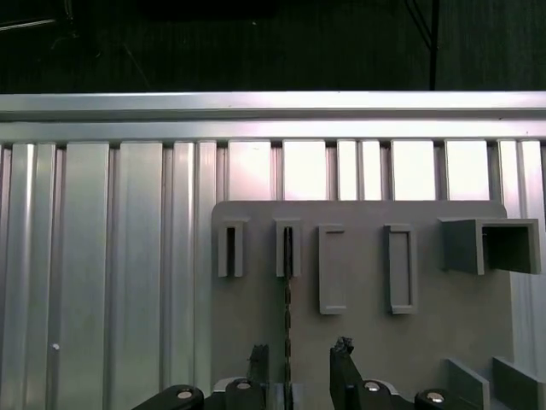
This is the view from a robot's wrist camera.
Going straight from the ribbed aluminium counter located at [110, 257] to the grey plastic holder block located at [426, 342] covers 22.8 cm.
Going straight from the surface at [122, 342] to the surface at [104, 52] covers 109.4 cm.
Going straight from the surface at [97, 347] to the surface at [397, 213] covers 23.0 cm.
